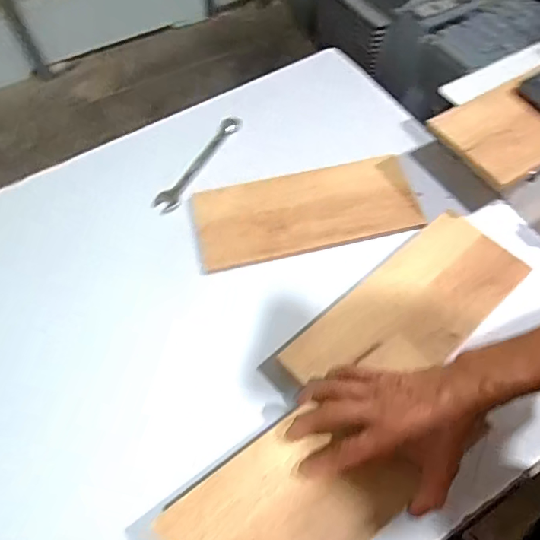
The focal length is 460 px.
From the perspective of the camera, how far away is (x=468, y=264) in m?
0.548

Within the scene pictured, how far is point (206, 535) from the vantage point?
1.253 feet

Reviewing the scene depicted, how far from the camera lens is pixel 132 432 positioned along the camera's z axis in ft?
2.413

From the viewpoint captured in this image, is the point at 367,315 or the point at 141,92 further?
the point at 141,92

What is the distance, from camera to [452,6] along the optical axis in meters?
0.792

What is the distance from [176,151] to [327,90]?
268mm

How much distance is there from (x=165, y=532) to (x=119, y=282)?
0.500 metres

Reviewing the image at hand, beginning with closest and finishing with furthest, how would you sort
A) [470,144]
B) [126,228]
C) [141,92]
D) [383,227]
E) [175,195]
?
[470,144]
[383,227]
[175,195]
[126,228]
[141,92]

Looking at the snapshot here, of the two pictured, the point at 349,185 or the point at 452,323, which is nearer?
the point at 452,323

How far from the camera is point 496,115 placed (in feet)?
1.918

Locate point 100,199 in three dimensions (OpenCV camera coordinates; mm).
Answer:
(-273, -111, 793)

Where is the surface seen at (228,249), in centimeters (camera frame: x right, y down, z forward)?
(-5.2, -2.5, 61.3)

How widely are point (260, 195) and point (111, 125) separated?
6.588ft

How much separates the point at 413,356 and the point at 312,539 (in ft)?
0.658

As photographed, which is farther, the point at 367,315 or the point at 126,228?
the point at 126,228

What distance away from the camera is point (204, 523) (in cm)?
38.9

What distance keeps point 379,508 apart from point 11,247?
0.662 metres

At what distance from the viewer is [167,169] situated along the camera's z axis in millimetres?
804

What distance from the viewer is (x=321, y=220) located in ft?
2.049

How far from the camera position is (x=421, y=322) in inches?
19.97

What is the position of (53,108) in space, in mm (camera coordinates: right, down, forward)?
(-1007, -747, 2359)

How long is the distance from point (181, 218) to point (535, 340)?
0.608 m

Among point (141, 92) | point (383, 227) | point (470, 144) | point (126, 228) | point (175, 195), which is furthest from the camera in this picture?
point (141, 92)
